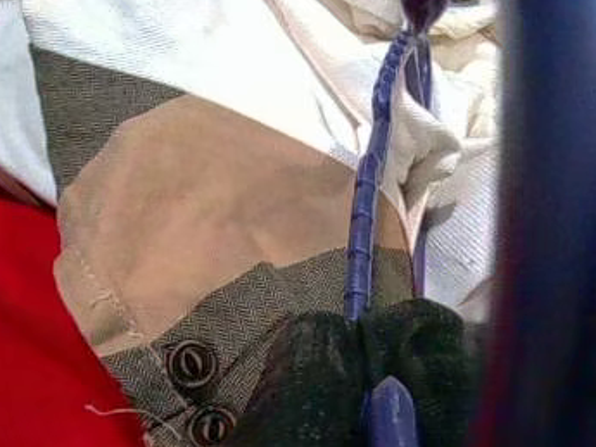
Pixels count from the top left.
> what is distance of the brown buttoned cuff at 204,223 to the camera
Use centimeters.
16 cm
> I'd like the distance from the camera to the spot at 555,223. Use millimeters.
48 mm
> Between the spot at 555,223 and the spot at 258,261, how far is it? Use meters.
0.11 m
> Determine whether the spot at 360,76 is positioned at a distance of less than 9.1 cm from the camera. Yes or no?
no
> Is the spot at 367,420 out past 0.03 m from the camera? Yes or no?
yes
